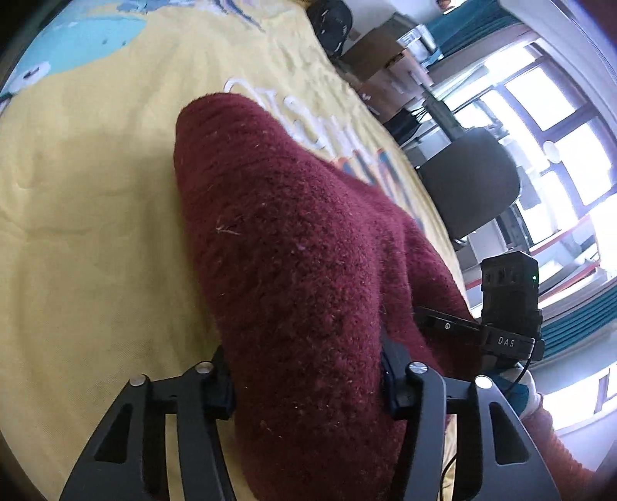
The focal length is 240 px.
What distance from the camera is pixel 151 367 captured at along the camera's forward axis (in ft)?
0.317

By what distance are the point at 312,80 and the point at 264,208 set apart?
1.766ft

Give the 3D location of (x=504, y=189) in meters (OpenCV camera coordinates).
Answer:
(0.808, -0.289, 0.713)

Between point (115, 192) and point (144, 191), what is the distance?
0.074ft

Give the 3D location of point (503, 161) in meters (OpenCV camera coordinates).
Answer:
(0.814, -0.412, 0.691)

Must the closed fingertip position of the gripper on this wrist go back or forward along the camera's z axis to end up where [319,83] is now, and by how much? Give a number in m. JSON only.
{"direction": "forward", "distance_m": 0.330}

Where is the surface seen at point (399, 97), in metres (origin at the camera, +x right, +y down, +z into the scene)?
(0.664, -1.212, 1.385)

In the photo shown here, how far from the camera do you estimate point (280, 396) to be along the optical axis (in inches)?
2.64

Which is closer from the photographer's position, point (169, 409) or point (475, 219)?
point (169, 409)

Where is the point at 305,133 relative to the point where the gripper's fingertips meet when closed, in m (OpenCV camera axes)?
(-0.008, -0.207, 0.162)

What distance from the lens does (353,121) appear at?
0.465 metres

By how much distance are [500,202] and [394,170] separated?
682mm

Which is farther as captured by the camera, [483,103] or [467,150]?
[483,103]

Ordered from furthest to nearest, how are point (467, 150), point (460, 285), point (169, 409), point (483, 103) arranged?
point (483, 103), point (467, 150), point (460, 285), point (169, 409)

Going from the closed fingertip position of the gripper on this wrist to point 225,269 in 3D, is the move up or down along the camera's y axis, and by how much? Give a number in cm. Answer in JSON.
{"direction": "up", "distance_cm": 3.1}

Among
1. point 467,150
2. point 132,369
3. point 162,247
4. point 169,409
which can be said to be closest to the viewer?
point 169,409

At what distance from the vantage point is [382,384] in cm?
7.7

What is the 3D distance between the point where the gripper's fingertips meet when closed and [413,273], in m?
0.105

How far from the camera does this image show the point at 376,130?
1.818ft

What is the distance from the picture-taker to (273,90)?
298 mm

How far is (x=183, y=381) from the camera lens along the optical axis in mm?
66

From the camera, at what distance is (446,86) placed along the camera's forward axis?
4.266ft

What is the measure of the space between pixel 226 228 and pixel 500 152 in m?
1.132

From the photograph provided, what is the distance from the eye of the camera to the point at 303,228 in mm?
83

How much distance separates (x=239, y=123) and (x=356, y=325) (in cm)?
11.1

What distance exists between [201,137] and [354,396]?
0.141m

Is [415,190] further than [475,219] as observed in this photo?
No
